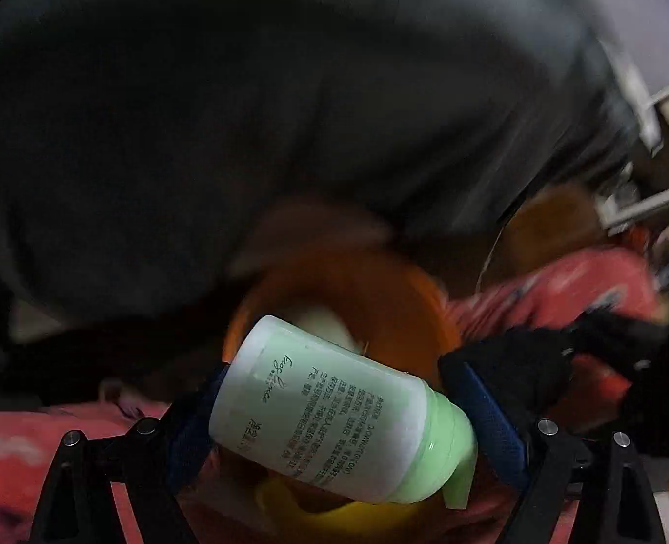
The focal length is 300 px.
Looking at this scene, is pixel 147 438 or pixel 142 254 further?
pixel 142 254

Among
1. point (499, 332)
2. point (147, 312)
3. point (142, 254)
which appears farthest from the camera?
point (499, 332)

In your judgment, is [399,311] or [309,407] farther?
[399,311]

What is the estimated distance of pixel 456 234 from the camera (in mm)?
249

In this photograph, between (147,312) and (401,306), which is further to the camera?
(401,306)

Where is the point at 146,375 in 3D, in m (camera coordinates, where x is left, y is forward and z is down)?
(0.320, 0.413, 0.169)

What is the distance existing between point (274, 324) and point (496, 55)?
13.3 centimetres

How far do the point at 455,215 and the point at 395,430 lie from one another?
18.8 centimetres

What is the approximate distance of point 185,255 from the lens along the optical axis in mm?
130

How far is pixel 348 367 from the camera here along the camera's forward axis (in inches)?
3.36

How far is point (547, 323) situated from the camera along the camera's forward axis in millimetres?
236

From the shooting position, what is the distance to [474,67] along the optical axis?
0.09 m

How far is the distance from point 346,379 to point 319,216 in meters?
0.18

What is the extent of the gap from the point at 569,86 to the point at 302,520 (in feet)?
1.61

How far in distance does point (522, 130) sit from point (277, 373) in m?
0.18

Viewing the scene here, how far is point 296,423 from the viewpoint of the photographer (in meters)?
0.07

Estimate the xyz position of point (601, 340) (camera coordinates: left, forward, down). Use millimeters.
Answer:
(-171, 132, 42)

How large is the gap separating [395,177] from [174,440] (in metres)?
0.18

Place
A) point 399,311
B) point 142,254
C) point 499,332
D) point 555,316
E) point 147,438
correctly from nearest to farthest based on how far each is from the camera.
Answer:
point 147,438 → point 142,254 → point 555,316 → point 499,332 → point 399,311

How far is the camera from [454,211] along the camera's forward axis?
213 millimetres

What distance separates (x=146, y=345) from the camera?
1.394 ft

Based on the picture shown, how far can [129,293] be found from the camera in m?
0.13

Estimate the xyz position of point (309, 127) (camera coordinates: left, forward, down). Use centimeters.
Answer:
(1.0, 10.1, -5.3)
